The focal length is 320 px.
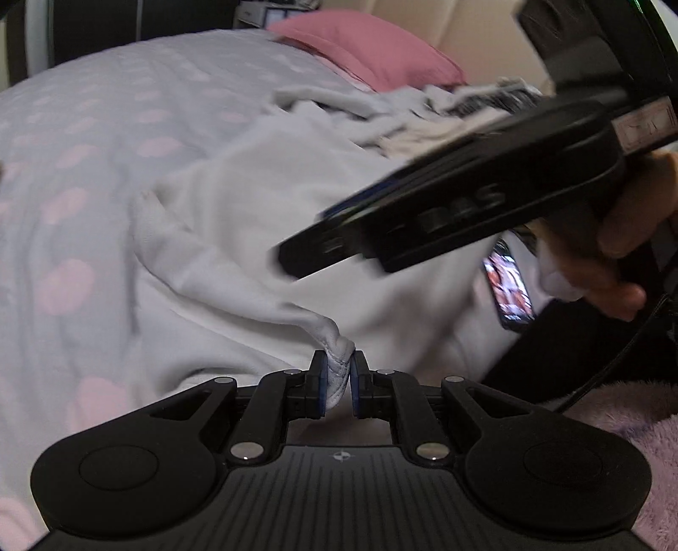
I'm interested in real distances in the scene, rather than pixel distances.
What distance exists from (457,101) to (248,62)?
678 millimetres

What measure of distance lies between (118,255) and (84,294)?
63 millimetres

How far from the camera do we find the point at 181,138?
1.498ft

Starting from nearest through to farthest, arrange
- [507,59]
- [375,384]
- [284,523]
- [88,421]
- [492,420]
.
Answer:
[284,523] < [492,420] < [375,384] < [88,421] < [507,59]

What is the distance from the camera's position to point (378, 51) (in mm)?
849

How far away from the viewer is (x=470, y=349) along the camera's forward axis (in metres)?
0.347

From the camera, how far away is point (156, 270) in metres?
0.225

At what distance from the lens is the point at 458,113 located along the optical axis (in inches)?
21.43

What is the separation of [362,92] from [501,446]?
0.966 meters

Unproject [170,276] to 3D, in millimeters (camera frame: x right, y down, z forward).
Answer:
(-131, -2, 217)

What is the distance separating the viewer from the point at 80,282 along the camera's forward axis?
259mm

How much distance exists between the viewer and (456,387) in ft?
0.302

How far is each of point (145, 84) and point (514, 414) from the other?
93.5 cm

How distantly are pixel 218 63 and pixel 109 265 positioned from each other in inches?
32.14

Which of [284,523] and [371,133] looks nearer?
[284,523]

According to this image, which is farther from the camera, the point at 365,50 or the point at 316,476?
the point at 365,50

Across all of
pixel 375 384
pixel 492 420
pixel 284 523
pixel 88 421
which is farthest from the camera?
pixel 88 421

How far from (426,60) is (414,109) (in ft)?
1.514

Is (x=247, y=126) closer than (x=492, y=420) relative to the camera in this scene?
No

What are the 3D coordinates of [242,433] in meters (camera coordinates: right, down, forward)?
(-0.025, 0.038, 0.069)

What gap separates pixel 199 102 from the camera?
55.8 cm

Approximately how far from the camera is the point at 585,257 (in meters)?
0.119

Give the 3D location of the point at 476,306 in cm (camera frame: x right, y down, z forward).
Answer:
(17.8, 3.5, 38.8)
